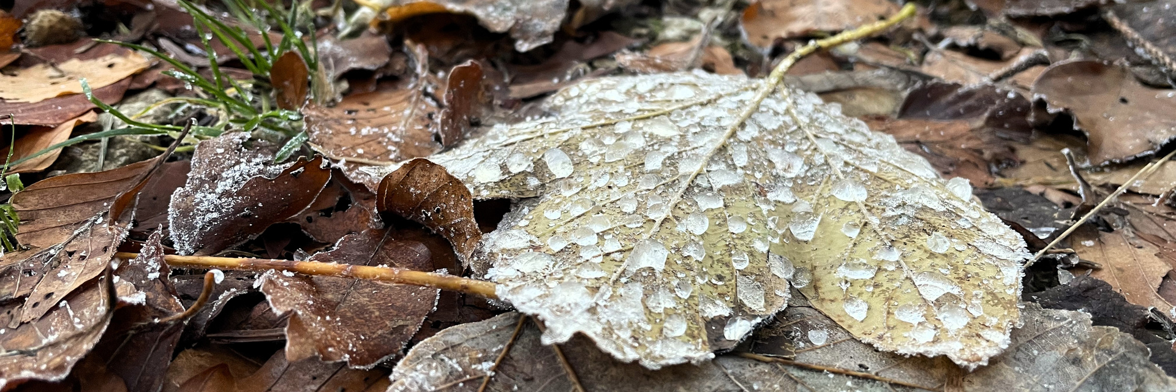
The reddish brown leaf at pixel (353,302) and the dry stick at pixel (333,270) are 0.2 inches apart.
The width of the reddish brown leaf at pixel (353,302) is 0.9 inches.
Measured from the camera, the reddish brown leaf at pixel (353,302) is 4.2 inches away.
The dry stick at pixel (333,270) sits 4.1 inches from the camera.
